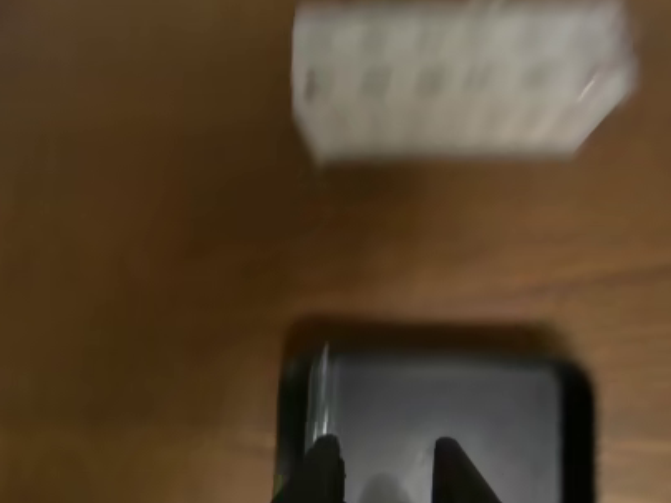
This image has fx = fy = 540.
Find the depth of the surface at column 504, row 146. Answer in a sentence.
The camera is 36.1 cm from the surface at column 504, row 146.

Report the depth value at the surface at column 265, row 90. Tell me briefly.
Around 39.9 cm.

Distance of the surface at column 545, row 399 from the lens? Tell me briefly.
About 33.3 cm.

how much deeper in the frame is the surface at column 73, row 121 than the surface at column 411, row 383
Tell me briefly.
Looks like 6.6 cm.

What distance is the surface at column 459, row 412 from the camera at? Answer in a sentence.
I'd say 33.8 cm.

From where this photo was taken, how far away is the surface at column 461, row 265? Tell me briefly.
Roughly 35.8 cm from the viewpoint.

